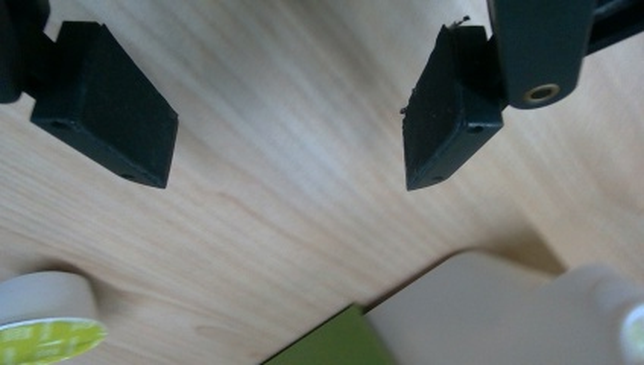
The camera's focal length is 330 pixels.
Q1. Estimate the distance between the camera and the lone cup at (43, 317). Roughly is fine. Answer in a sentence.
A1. In this image, the depth of the lone cup at (43, 317) is roughly 14 centimetres.

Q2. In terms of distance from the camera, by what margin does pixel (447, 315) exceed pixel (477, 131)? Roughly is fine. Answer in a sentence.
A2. Subtracting the depth of pixel (477, 131) from that of pixel (447, 315) gives 8 centimetres.

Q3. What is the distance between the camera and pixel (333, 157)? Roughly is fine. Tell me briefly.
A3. The range from the camera to pixel (333, 157) is 14 centimetres.

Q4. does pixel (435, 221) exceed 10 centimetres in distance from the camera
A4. Yes

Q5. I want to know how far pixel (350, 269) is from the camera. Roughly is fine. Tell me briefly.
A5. Along the camera's viewing axis, pixel (350, 269) is 17 centimetres out.

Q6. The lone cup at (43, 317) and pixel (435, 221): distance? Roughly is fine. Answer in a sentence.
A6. The 3D distance between the lone cup at (43, 317) and pixel (435, 221) comes to 17 centimetres.

